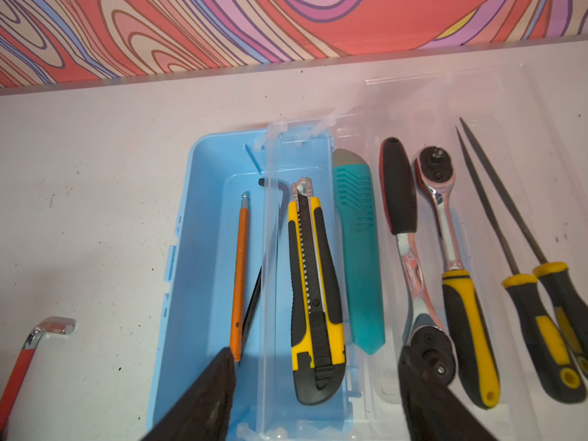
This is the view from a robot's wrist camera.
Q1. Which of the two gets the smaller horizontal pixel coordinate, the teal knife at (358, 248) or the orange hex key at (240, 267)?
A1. The orange hex key

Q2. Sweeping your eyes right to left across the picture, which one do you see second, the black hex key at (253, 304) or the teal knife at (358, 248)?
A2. The black hex key

